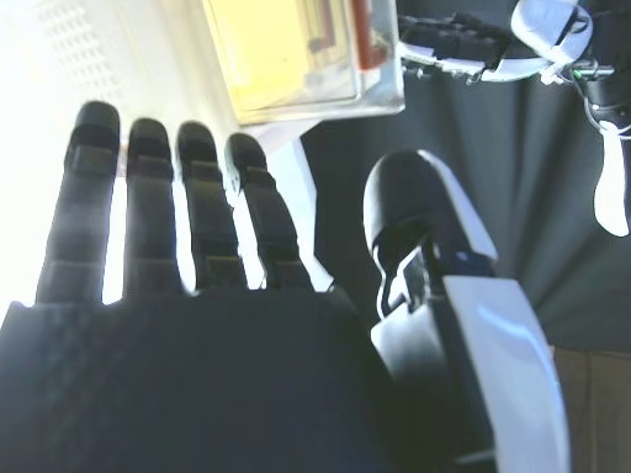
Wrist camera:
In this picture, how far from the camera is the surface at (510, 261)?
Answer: About 924 millimeters.
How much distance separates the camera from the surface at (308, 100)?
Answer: About 208 millimeters.
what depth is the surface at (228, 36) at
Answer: About 204 millimeters.
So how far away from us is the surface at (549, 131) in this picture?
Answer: About 756 millimeters.
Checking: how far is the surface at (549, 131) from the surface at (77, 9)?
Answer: About 803 millimeters.
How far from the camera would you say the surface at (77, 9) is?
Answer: About 186 millimeters.
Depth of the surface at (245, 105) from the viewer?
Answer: About 224 millimeters.
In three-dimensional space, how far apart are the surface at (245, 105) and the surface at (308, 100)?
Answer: About 40 millimeters.
